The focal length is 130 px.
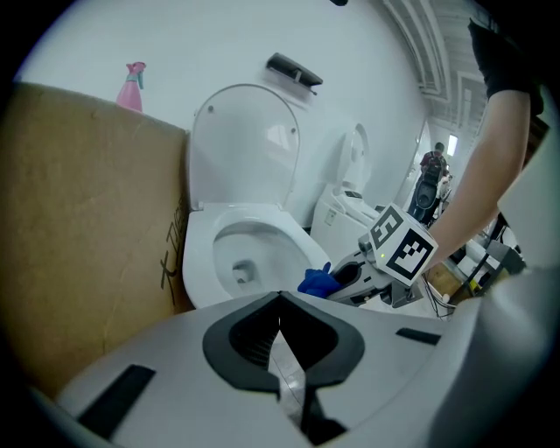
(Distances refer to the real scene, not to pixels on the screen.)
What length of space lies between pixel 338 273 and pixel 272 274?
301 mm

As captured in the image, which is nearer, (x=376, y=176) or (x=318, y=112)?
(x=318, y=112)

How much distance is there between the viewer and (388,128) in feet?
3.341

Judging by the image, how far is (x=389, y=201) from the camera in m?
2.077

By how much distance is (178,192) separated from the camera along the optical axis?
317 mm

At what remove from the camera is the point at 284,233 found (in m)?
0.444

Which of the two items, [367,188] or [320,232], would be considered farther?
[367,188]

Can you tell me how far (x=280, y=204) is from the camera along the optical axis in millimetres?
544

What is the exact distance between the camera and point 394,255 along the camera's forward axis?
12.1 centimetres

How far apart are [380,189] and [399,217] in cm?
201.5

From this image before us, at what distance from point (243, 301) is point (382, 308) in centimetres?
109.4

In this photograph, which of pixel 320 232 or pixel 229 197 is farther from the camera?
pixel 320 232

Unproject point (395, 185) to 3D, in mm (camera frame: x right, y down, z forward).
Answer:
(2075, -720, 1854)

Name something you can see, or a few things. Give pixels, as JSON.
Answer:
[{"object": "pink spray bottle", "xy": [134, 85]}]

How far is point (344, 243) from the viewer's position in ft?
2.720

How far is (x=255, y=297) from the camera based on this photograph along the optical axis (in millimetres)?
98

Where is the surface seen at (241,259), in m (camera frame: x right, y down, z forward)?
(-0.153, 0.140, 0.524)

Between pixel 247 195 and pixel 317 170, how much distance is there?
2.185 ft
